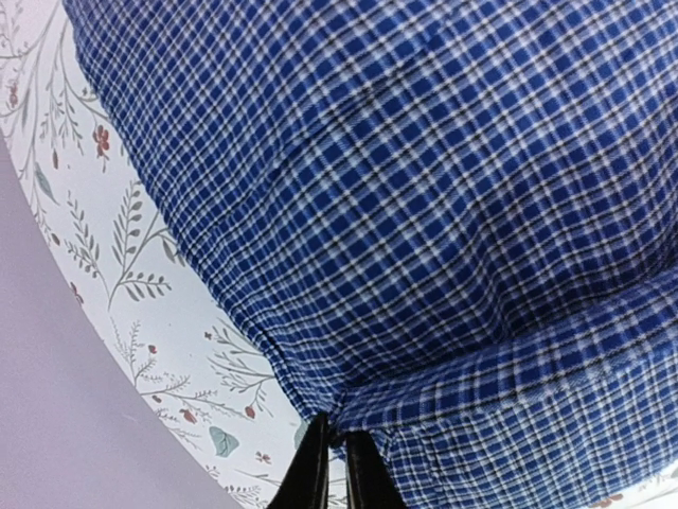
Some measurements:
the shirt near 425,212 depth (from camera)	8.6 centimetres
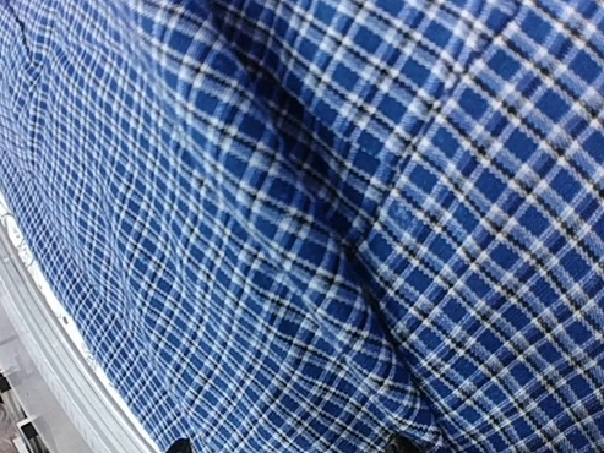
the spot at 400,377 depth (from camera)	8.3 centimetres
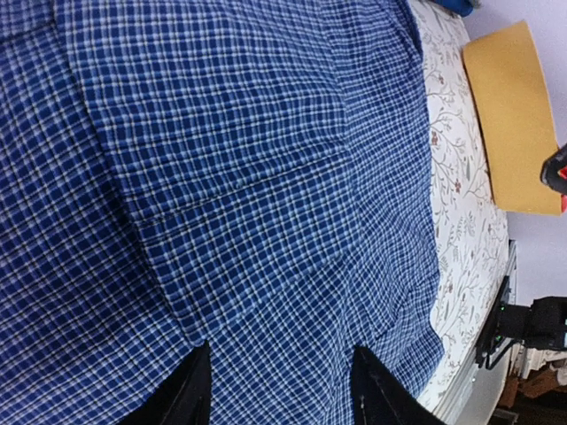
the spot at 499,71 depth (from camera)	31.5 centimetres
